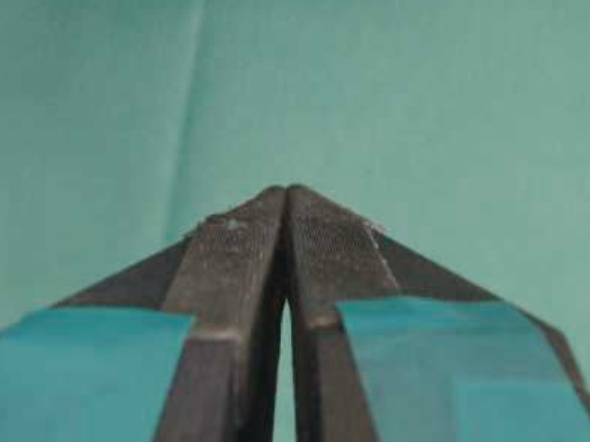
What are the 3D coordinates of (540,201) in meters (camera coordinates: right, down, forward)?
(0.073, -0.006, 0.287)

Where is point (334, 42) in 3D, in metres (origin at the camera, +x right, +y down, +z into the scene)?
(0.012, -0.052, 0.281)

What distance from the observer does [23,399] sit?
0.245 feet

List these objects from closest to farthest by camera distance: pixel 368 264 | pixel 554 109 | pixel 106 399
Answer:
pixel 106 399, pixel 368 264, pixel 554 109

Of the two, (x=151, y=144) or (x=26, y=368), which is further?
(x=151, y=144)

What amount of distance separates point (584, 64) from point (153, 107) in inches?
5.03

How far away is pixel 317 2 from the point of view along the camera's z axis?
278 millimetres

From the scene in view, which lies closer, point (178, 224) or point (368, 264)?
point (368, 264)

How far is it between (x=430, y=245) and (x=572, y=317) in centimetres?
4.8

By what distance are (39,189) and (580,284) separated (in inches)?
6.64

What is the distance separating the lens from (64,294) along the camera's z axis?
0.31 m

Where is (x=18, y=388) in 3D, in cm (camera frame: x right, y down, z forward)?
(-2.2, 1.3, 7.6)

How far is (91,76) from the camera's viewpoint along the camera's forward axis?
0.29 meters

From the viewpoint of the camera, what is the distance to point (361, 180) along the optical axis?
11.41 inches

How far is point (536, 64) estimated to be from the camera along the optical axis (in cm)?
27.8

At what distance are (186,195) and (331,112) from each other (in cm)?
5.2

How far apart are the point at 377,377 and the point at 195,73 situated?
0.716 feet

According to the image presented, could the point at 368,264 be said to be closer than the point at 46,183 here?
Yes

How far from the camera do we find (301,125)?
28.7 cm

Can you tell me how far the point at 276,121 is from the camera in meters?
0.29

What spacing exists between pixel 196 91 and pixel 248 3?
0.100ft

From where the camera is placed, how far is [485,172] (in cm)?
28.6

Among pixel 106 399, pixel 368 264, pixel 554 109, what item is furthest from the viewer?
pixel 554 109
